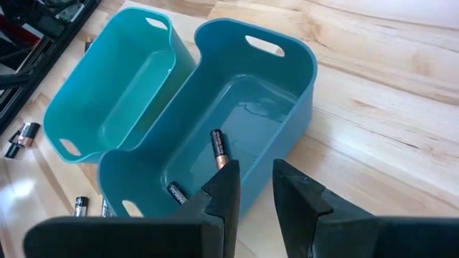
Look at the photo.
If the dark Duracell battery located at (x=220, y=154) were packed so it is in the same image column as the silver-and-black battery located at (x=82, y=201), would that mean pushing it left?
yes
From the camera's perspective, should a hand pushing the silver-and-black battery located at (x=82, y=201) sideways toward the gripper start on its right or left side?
left
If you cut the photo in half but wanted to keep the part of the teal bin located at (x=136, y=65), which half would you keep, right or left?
left
